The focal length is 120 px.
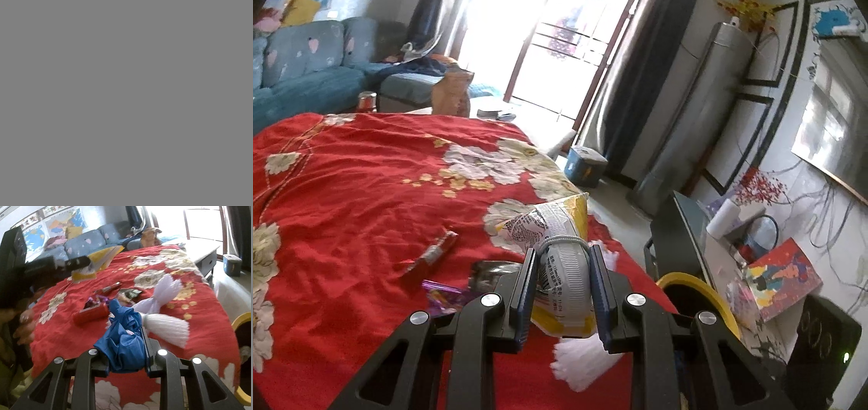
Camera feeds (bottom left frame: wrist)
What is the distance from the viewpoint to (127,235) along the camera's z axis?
2416 mm

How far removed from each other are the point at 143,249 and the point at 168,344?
665mm

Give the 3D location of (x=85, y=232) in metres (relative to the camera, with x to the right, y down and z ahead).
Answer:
(-0.986, -1.785, 2.224)

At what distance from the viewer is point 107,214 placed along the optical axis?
2378 mm

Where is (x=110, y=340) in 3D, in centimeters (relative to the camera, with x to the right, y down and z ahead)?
(-1.1, 2.5, 8.6)

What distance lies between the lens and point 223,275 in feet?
3.617

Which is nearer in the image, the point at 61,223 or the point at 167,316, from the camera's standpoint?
the point at 167,316

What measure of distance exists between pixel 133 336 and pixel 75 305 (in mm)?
308

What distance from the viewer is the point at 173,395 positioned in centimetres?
4.3

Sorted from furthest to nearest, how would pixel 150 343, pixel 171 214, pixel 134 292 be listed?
pixel 171 214
pixel 134 292
pixel 150 343

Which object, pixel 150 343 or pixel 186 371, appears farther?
pixel 150 343

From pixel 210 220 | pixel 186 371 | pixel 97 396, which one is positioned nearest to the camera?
pixel 186 371

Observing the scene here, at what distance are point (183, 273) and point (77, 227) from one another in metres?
2.941

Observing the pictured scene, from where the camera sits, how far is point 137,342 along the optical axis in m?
0.085

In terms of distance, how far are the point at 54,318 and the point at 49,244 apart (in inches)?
104.83

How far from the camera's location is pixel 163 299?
220 mm

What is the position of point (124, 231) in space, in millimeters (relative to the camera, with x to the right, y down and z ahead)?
(-35, -1954, 2484)

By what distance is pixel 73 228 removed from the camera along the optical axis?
6.918ft

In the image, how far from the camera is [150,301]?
8.70 inches

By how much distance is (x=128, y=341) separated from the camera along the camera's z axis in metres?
0.086

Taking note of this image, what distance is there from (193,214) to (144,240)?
5.392 ft

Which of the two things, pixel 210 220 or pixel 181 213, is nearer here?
pixel 210 220

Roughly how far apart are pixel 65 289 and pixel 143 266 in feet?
1.259
